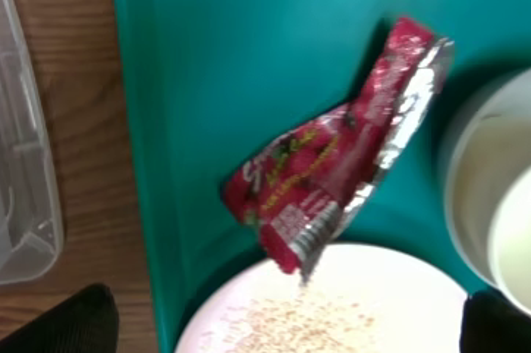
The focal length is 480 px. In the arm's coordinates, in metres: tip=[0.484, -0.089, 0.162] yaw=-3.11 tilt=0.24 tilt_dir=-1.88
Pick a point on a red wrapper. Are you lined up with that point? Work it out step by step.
Red wrapper: at (295, 192)
Going straight down, the gripper lands at: (267, 135)
Gap right in the picture: about 0.013 m
Gap up in the picture: about -0.024 m
Picture right, in the arm's axes = (cos(yaw), sin(yaw)) = (cos(-3.11), sin(-3.11)) = (-1.000, -0.032)
Picture up, in the arm's axes = (-sin(yaw), cos(yaw)) = (0.032, -1.000)
Move = gap right * picture right + gap up * picture up = 0.013 * (-1.000, -0.032) + (-0.024) * (0.032, -1.000) = (-0.014, 0.024) m
Target = tip + move = (0.484, -0.089) + (-0.014, 0.024) = (0.470, -0.065) m
Length of the move = sqrt((-0.014)^2 + 0.024^2) = 0.028 m
Lined up (within 0.02 m)? 0.028 >= 0.02, so no
